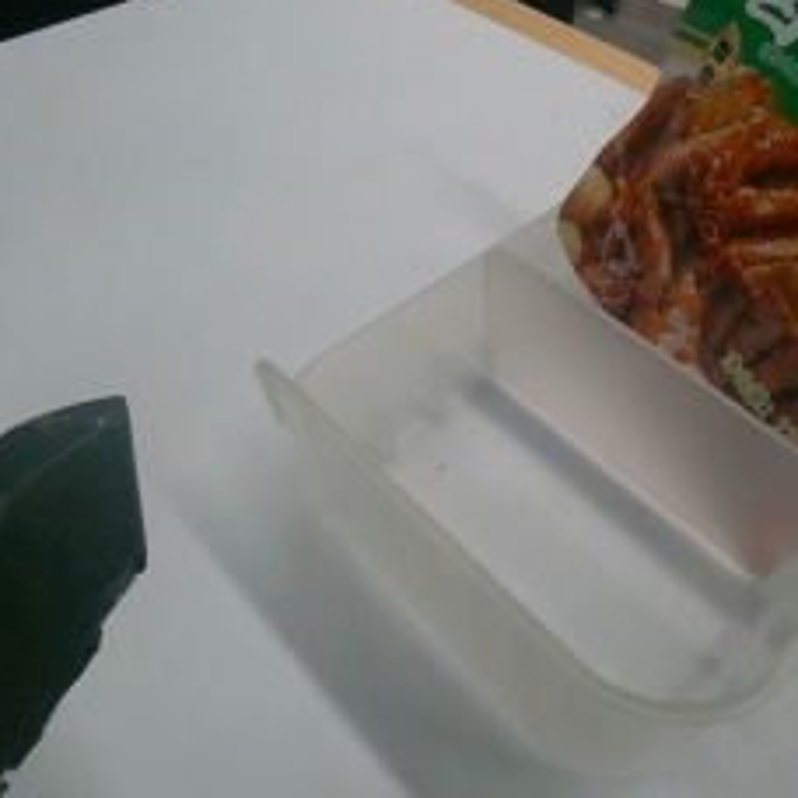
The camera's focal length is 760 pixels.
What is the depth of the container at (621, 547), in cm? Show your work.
Actual span ≈ 10.6 cm
Edge pixels: (418, 619), (685, 371)
Apparent span = sqrt((685 - 418)^2 + (619 - 371)^2) = 364 px
Depth = focal length * actual span / apparent span = 760 * 10.6 / 364 = 22.1 cm
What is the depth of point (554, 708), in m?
0.188
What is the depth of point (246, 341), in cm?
30.4
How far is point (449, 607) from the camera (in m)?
0.209
